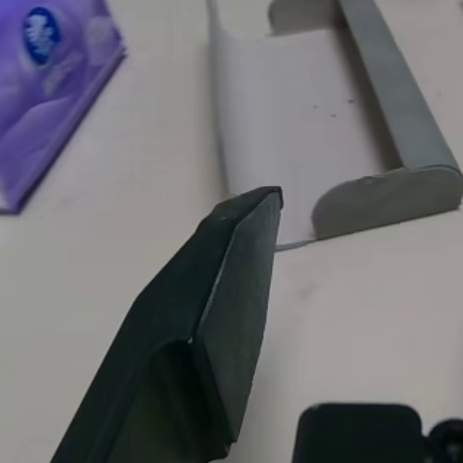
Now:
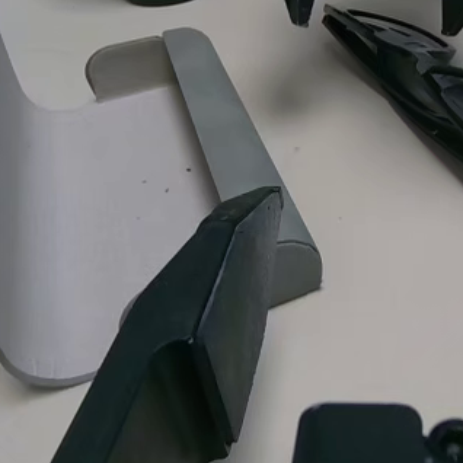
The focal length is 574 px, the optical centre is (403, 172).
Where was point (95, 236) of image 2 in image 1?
[278, 146]
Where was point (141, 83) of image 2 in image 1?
[311, 24]
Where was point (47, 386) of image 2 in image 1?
hidden
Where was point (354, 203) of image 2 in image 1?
out of view
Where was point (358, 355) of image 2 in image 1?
out of view
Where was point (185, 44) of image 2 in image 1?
out of view
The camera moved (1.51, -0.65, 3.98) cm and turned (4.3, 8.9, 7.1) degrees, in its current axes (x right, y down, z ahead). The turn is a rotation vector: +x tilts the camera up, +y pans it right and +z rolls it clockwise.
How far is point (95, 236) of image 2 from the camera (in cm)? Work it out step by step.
In image 1: (278, 146)
Lens distortion: small
Without the rotation = (278, 146) rotated by (-4.3, -8.9, -7.1) degrees = (181, 211)
Disparity in x = 181 − 95 = 86 px
Pixels from centre = 181 − 403 = -222 px
Depth = (focal length × move right − pixels from centre × move ahead) ÷ disparity = (574 × 1.51 − (-222) × 3.98) ÷ 86 = (866.74 − (-883.56)) ÷ 86 = 1750.3 ÷ 86 = 20.4 cm
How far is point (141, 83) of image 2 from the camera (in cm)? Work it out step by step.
In image 1: (311, 24)
Lens distortion: small
Without the rotation = (311, 24) rotated by (-4.3, -8.9, -7.1) degrees = (203, 82)
Disparity in x = 203 − 141 = 62 px
Pixels from centre = 203 − 403 = -200 px
Depth = (focal length × move right − pixels from centre × move ahead) ÷ disparity = (574 × 1.51 − (-200) × 3.98) ÷ 62 = (866.74 − (-796)) ÷ 62 = 1662.74 ÷ 62 = 26.8 cm
